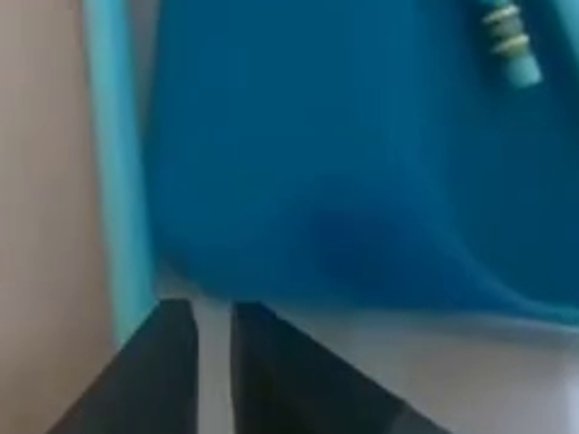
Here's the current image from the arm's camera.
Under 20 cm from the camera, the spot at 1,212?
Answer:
Yep.
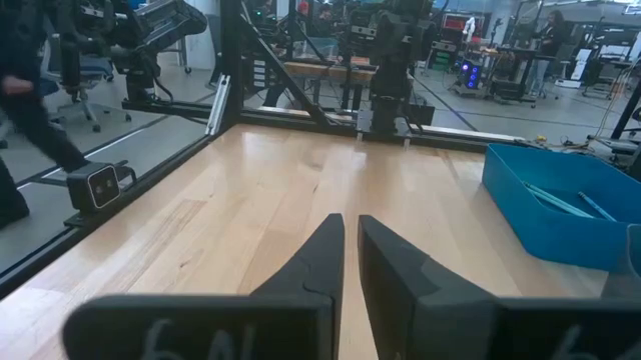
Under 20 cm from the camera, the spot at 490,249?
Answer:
Nope.
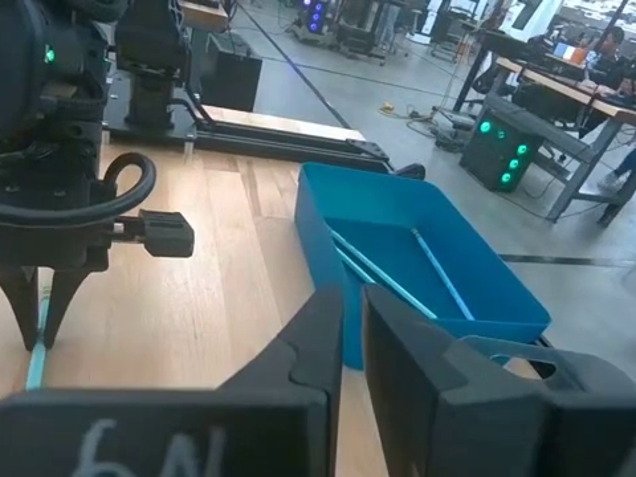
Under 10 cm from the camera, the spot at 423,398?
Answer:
Yep.
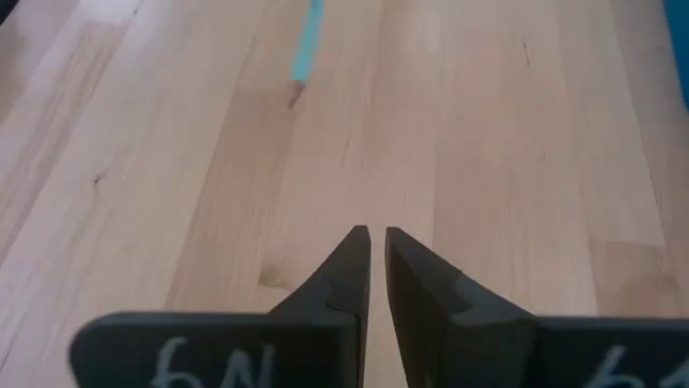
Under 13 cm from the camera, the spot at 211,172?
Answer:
Nope.
